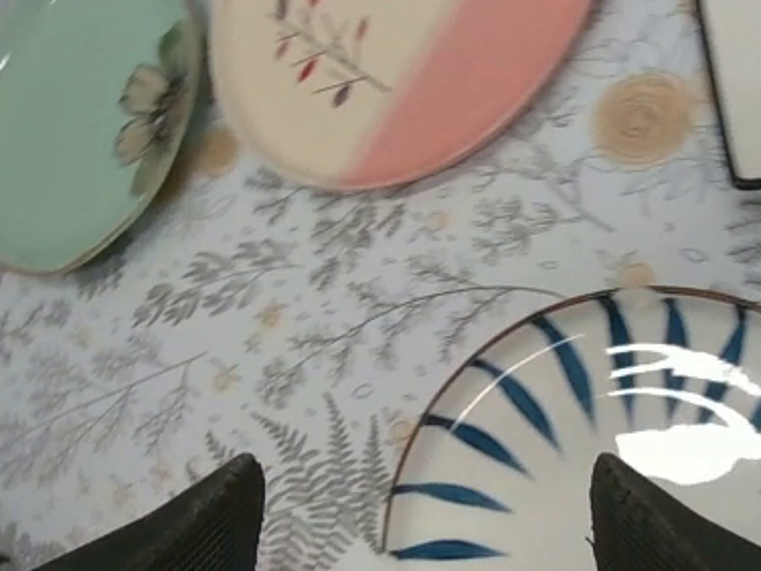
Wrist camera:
In the camera's view, shifting the gripper which way, left or right, would narrow the sideways gap to the yellow flower seen at x=644, y=116? Return JSON.
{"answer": "right"}

Rotating the image by a half turn, which half holds the yellow flower seen at x=644, y=116, left or right? Return JSON.
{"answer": "left"}

